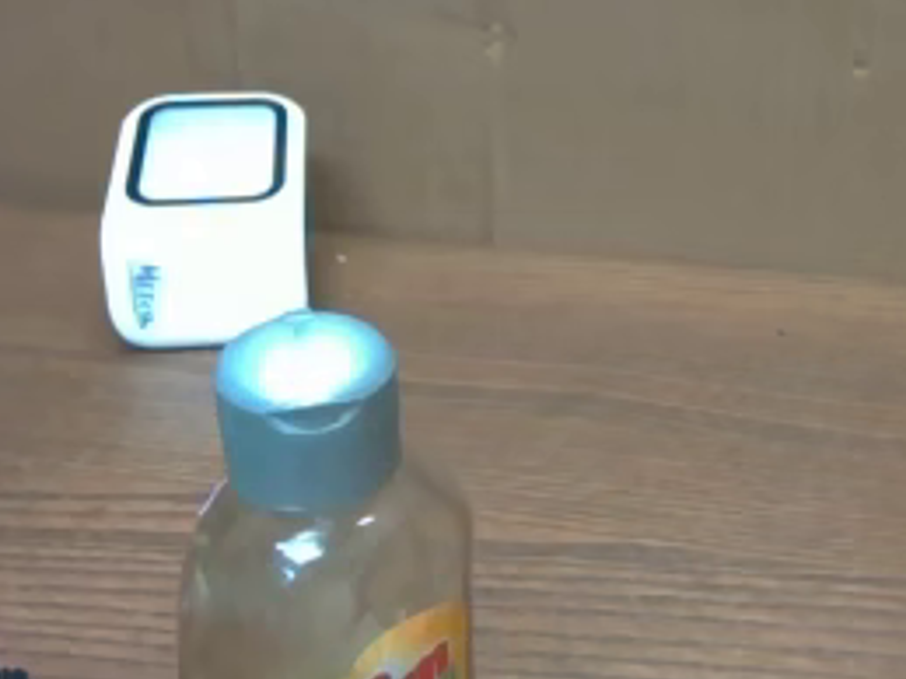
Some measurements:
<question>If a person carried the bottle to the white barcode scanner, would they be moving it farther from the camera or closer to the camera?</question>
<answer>farther</answer>
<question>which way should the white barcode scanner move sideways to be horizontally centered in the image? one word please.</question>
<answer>right</answer>
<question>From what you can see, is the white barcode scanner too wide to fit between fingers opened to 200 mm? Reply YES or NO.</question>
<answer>NO</answer>
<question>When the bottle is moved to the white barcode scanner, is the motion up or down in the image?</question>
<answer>up</answer>
